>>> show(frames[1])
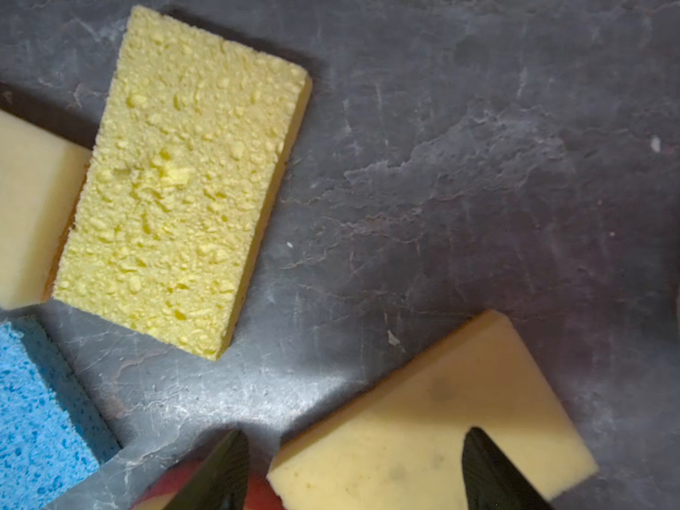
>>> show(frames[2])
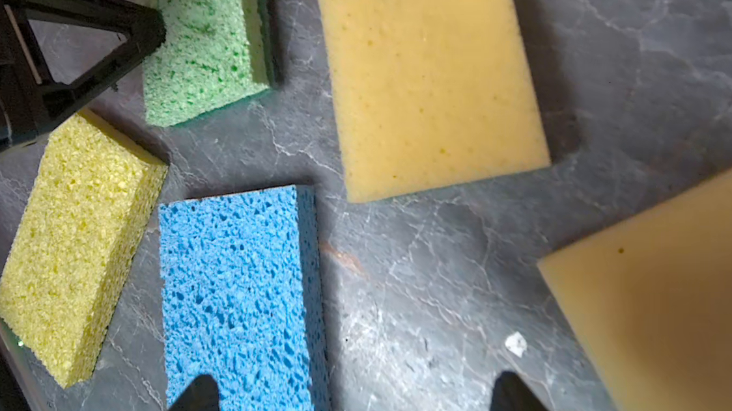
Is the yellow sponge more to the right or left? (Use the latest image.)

left

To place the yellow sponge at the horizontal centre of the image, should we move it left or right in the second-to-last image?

right

